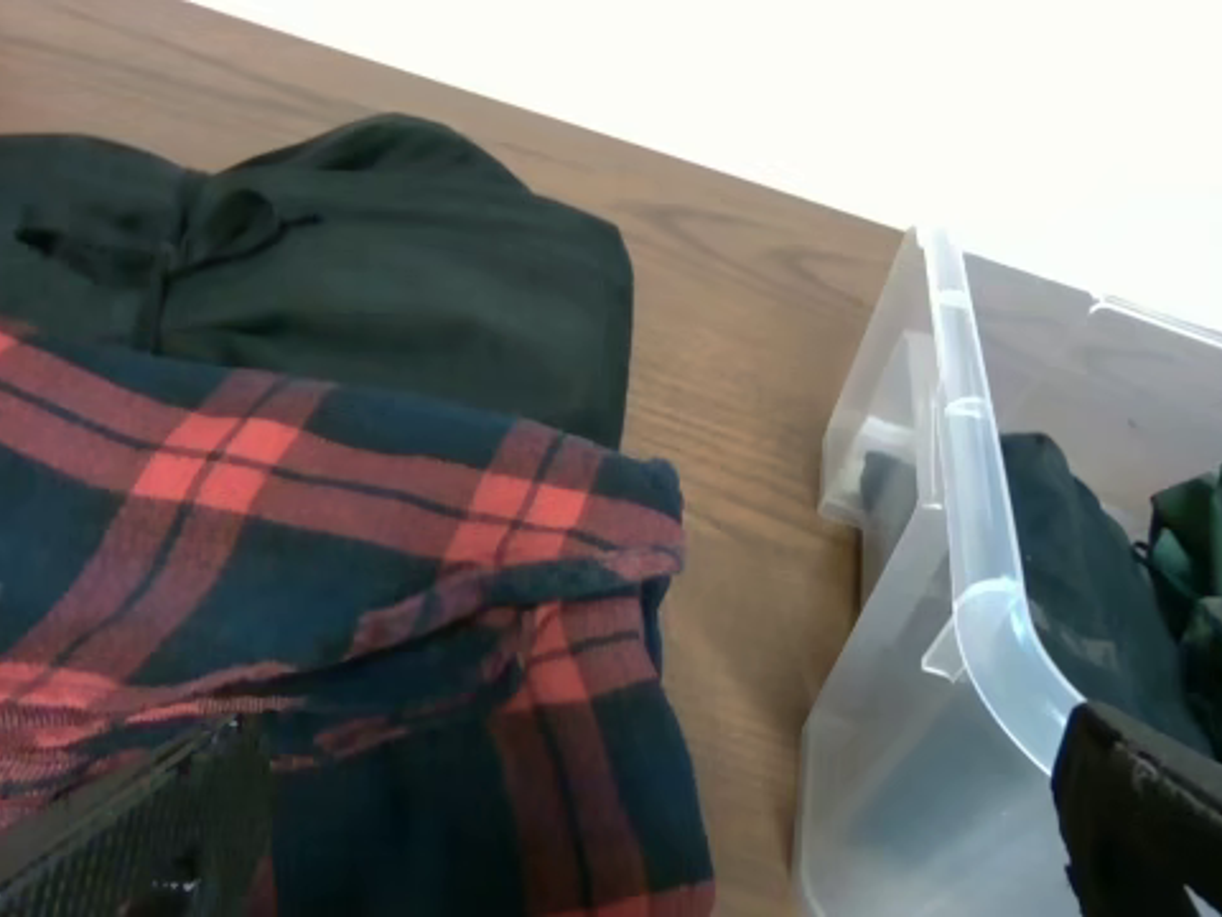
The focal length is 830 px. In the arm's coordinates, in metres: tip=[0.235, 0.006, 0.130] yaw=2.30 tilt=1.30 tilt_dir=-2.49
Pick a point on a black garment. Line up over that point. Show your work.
Black garment: pixel (334, 243)
Spot straight below the gripper: below the image
Offset right in the image ~ -0.098 m
Offset up in the image ~ 0.239 m
Image right, in the arm's axes = (cos(yaw), sin(yaw)) = (cos(2.30), sin(2.30)) = (-0.666, 0.746)
Image up, in the arm's axes = (-sin(yaw), cos(yaw)) = (-0.746, -0.666)
Move = offset right * image right + offset up * image up = -0.098 * (-0.666, 0.746) + 0.239 * (-0.746, -0.666) = (-0.113, -0.232) m
Goal = tip + move = (0.235, 0.006) + (-0.113, -0.232) = (0.122, -0.226) m
Distance to move = sqrt((-0.113)**2 + (-0.232)**2) = 0.258 m
Lined up to begin with (within 0.02 m)? 0.258 >= 0.02, so no
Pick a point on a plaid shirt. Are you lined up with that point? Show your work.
Plaid shirt: pixel (207, 561)
Spot straight below the gripper: below the image
Offset right in the image ~ -0.086 m
Offset up in the image ~ 0.085 m
Image right, in the arm's axes = (cos(yaw), sin(yaw)) = (cos(2.30), sin(2.30)) = (-0.666, 0.746)
Image up, in the arm's axes = (-sin(yaw), cos(yaw)) = (-0.746, -0.666)
Move = offset right * image right + offset up * image up = -0.086 * (-0.666, 0.746) + 0.085 * (-0.746, -0.666) = (-0.006, -0.121) m
Goal = tip + move = (0.235, 0.006) + (-0.006, -0.121) = (0.229, -0.115) m
Distance to move = sqrt((-0.006)**2 + (-0.121)**2) = 0.121 m
Lined up (within 0.02 m)? 0.121 >= 0.02, so no
